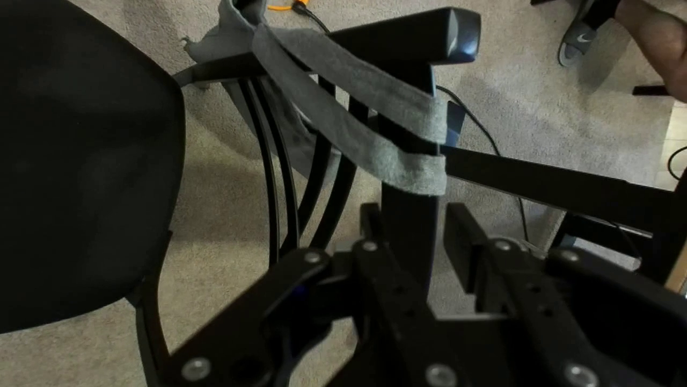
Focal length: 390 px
deeper of the point at (1,50) and the point at (477,87) = point at (477,87)
deeper of the point at (149,289) and the point at (181,213) = point at (181,213)
deeper of the point at (664,30) and the point at (38,76) = point at (664,30)
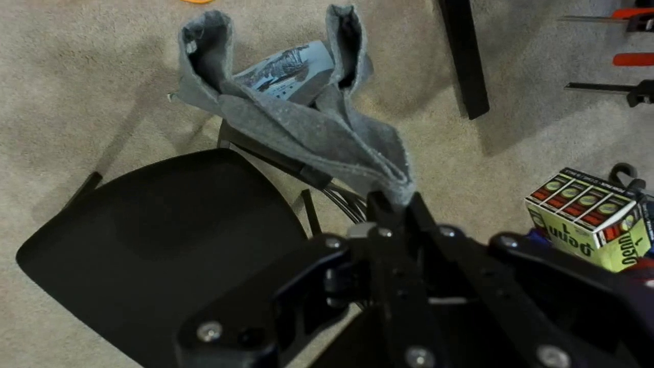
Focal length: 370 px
deeper of the point at (521,108) and the point at (117,151) = point at (521,108)
deeper of the point at (380,37) and the point at (145,37) = point at (380,37)
deeper of the point at (54,192) and the point at (580,61) = point at (580,61)
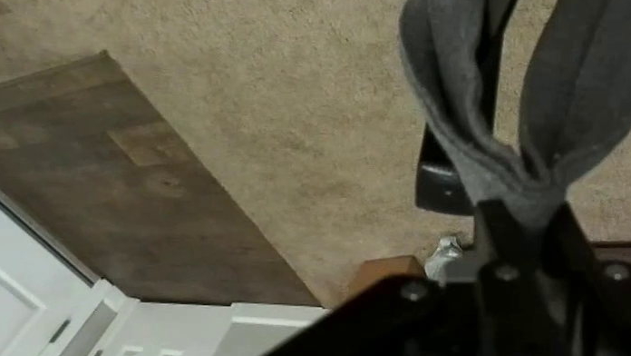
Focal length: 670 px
deeper of the point at (128,137) and the point at (81,219) = point at (81,219)
deeper of the point at (292,85) and the point at (230,229) = point at (230,229)
deeper of the point at (211,161) and the point at (83,171) = point at (83,171)
